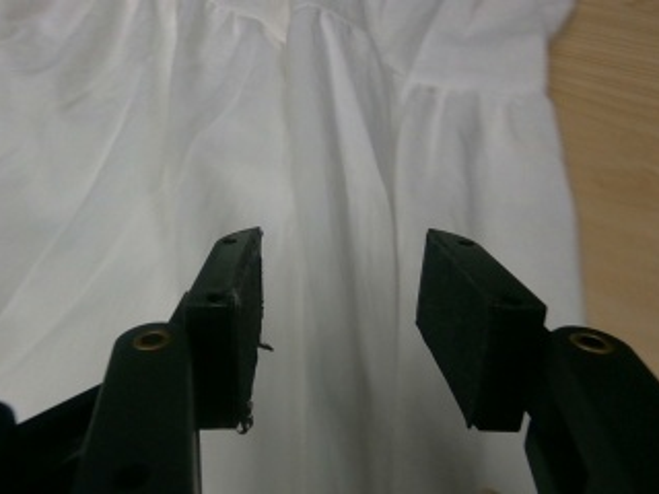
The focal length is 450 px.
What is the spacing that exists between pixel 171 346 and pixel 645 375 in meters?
0.067

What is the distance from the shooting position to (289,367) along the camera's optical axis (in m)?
0.158

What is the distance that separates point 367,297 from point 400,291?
13 mm

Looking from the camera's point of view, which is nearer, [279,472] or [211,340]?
[211,340]

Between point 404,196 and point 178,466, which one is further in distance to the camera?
point 404,196

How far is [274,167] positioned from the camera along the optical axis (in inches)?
8.70

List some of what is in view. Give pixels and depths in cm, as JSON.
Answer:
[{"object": "gathered cloth", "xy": [118, 155], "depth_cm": 23.0}]

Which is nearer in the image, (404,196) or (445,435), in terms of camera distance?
(445,435)

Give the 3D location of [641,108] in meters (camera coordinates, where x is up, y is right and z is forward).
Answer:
(0.070, 0.157, 0.237)

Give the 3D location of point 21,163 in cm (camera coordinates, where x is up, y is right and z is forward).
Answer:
(4.5, -16.7, 22.9)

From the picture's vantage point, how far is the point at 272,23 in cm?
30.7

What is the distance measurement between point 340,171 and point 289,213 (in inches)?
1.36

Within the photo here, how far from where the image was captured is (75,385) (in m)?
0.157

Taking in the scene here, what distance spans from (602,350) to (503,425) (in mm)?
21

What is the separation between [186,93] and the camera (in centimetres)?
26.1

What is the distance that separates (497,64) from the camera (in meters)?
0.264

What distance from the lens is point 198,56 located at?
28.6 cm

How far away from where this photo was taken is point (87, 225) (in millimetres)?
202
